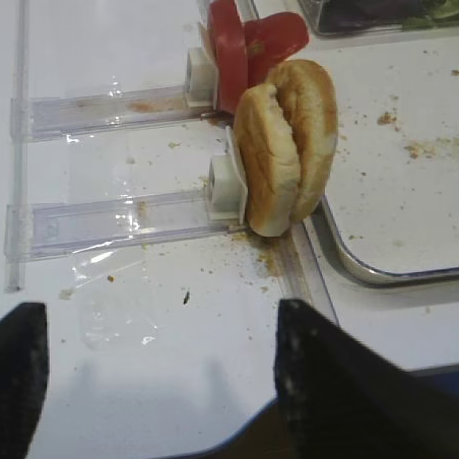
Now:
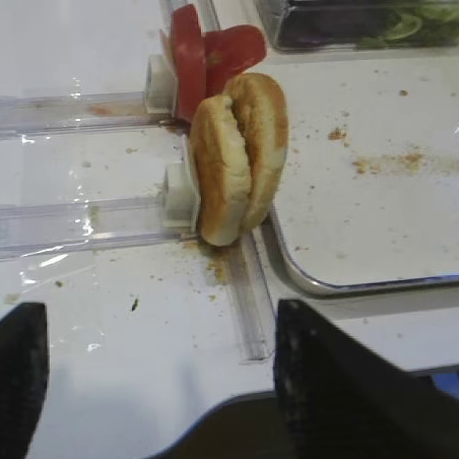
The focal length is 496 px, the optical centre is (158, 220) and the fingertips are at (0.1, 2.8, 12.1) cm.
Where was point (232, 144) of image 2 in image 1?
[278, 133]
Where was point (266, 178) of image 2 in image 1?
[316, 165]
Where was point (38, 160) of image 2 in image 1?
[83, 159]
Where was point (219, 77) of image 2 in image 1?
[261, 66]
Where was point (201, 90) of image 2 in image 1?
[243, 81]
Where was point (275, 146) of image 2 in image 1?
[324, 133]
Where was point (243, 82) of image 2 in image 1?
[287, 69]
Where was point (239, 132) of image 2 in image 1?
[285, 120]
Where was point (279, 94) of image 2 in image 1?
[326, 79]
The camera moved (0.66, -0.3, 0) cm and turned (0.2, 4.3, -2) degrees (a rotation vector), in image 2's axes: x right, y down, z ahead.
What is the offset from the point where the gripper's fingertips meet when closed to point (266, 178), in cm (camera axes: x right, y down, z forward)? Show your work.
In image 1: (316, 165)
Lens distortion: small, but the point shifts too little to triangulate reliably
Depth by eye ≈ 25.5 cm
Right of the camera = (x - centre x) × depth / focal length = (266 - 158) × 25.5 / 496 = 5.6 cm
Down from the camera = (y - centre y) × depth / focal length = (178 - 220) × 25.5 / 496 = -2.2 cm
From the fingertips = (right, down, depth) - fingertips = (5.6, -2.2, 25.5) - (0.1, 2.8, 12.1) = (5.5, -5.0, 13.4) cm
Would closing now pinch that exact spot? no
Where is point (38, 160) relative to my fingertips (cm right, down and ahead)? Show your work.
In image 1: (83, 159)
Lens distortion: small
With the camera's turn undone = (83, 159) rotated by (-0.2, -4.3, 2) degrees = (47, 157)
Disparity in x = 47 - 38 = 9 px, too small to triangulate
Depth by eye ≈ 35.6 cm
Right of the camera = (x - centre x) × depth / focal length = (38 - 158) × 35.6 / 496 = -8.6 cm
Down from the camera = (y - centre y) × depth / focal length = (160 - 220) × 35.6 / 496 = -4.3 cm
From the fingertips = (right, down, depth) - fingertips = (-8.6, -4.3, 35.6) - (0.1, 2.8, 12.1) = (-8.7, -7.1, 23.5) cm
Would closing now pinch that exact spot? no
